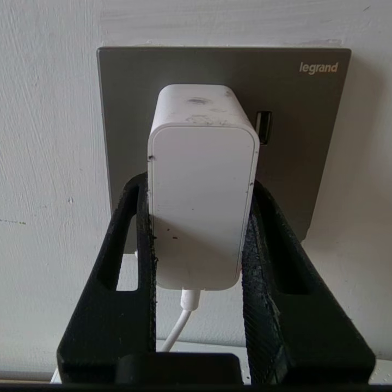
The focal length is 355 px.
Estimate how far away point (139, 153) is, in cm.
14.3
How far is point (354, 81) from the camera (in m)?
0.131
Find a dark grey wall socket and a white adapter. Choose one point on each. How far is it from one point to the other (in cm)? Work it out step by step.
Dark grey wall socket: at (303, 136), depth ≈ 13.6 cm
White adapter: at (202, 185), depth ≈ 10.1 cm
Offset across the image ≈ 4.8 cm
Depth offset = 13.6 − 10.1 = 3.5 cm
Total distance = √(offset across the image² + depth offset²) = √(4.8² + 3.5²) = 5.9 cm
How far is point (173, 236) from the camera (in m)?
0.110
